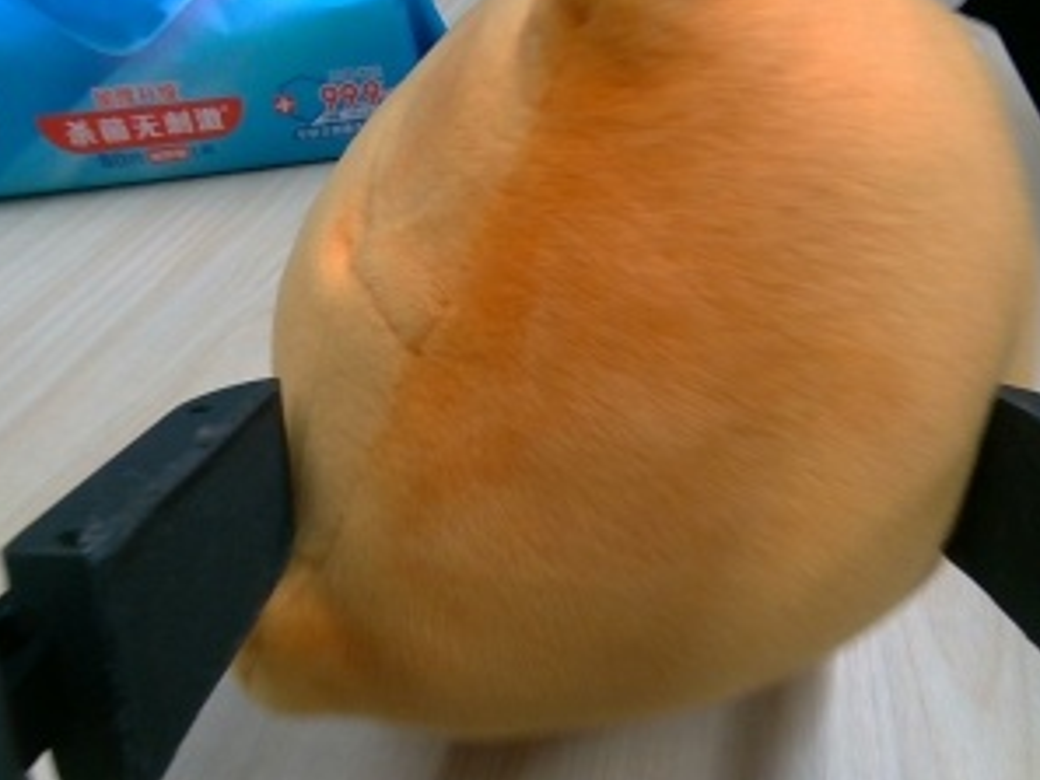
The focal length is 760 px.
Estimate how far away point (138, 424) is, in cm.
18.5
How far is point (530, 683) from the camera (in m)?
0.079
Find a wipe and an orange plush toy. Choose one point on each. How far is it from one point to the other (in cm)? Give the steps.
Wipe: pixel (43, 68), depth: about 22.8 cm
Orange plush toy: pixel (660, 306), depth: about 7.2 cm
Offset across the image: about 18.5 cm
Depth offset = 22.8 - 7.2 = 15.6 cm
Distance = sqrt(offset across the image^2 + depth offset^2) = sqrt(18.5^2 + 15.6^2) = 24.2 cm
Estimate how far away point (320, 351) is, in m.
0.084
